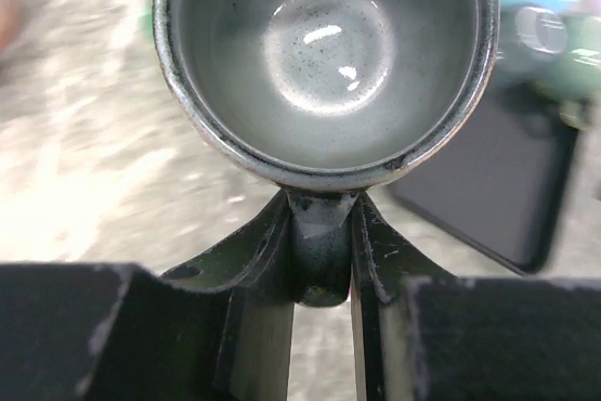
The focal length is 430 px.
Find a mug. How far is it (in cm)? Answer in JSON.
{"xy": [325, 10], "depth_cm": 12.1}
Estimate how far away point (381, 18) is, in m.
0.121
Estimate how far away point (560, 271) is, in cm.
52.4
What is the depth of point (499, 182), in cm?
50.7
